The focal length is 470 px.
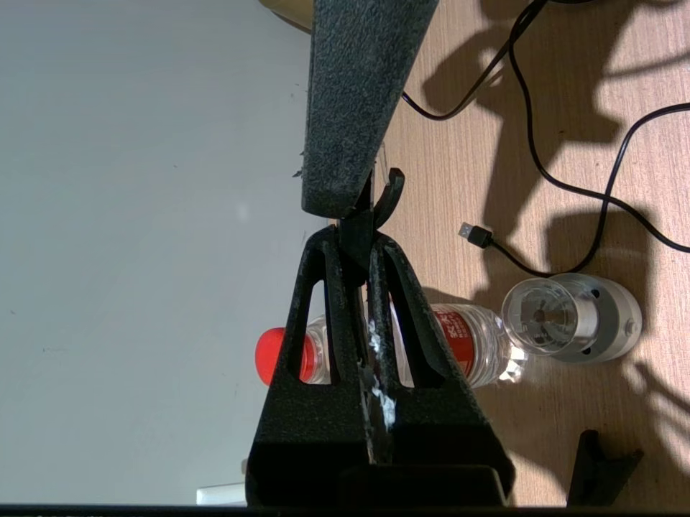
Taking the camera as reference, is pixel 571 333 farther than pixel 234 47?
No

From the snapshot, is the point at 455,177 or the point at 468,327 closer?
the point at 468,327

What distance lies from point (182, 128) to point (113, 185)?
0.324 ft

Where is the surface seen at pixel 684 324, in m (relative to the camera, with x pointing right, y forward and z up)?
(0.214, 0.312, -0.042)

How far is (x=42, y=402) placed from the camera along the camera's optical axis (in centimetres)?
33.7

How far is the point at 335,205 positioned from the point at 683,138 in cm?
31.5

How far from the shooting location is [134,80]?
43.1 cm

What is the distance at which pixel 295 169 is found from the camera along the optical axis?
1.846ft

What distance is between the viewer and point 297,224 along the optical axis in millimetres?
552

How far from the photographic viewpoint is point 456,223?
45.1 cm

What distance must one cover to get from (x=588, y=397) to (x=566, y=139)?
0.20 m

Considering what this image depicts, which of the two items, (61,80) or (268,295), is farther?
(268,295)

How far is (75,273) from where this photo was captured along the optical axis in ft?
1.20

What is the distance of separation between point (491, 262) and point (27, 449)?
0.40m

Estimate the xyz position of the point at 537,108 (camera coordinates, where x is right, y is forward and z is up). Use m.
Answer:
(0.158, 0.400, 0.124)

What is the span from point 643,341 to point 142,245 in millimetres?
398

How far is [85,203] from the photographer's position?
38.2 centimetres

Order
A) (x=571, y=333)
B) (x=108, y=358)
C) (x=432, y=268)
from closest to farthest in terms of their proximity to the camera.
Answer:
(x=571, y=333), (x=108, y=358), (x=432, y=268)

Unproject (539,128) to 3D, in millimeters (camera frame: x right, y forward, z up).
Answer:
(158, 397, 107)

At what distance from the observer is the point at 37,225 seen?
352 millimetres

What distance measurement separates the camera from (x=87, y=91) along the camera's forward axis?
39.7 centimetres

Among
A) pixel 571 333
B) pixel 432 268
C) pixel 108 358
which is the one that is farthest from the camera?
pixel 432 268

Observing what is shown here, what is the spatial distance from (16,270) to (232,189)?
21.8 centimetres
